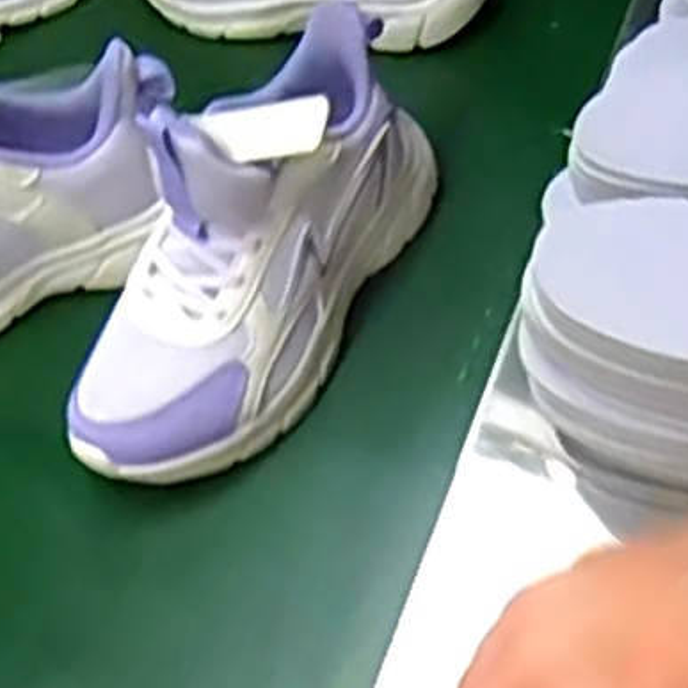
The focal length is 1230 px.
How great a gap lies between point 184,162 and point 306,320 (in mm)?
100

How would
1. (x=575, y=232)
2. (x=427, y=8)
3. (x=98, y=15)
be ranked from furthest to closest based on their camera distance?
(x=98, y=15) > (x=427, y=8) > (x=575, y=232)

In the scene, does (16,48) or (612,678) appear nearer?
(612,678)

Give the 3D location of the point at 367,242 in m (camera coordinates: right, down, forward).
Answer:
(0.011, -0.049, 0.599)

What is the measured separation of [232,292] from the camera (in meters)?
0.556

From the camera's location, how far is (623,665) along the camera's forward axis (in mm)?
256

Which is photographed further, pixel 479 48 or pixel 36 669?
pixel 479 48

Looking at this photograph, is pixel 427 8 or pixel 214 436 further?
pixel 427 8

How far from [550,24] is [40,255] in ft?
1.074

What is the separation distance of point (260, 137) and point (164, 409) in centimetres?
12.8

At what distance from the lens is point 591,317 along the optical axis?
508 millimetres

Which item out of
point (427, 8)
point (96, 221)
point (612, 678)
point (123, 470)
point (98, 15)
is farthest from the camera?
point (98, 15)

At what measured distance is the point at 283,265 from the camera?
1.844 feet

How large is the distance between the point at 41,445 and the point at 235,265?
0.141 m

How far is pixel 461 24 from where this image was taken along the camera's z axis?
721 millimetres

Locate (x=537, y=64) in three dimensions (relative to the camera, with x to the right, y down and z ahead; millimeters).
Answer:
(113, -163, 712)

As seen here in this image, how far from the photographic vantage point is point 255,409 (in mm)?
561

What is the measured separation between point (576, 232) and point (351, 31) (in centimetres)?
16.7

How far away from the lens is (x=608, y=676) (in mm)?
257

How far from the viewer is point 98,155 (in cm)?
60.5

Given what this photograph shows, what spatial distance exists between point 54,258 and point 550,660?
431 mm

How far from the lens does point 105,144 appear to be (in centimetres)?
60.5

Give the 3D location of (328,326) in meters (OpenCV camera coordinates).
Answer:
(-0.008, -0.009, 0.590)
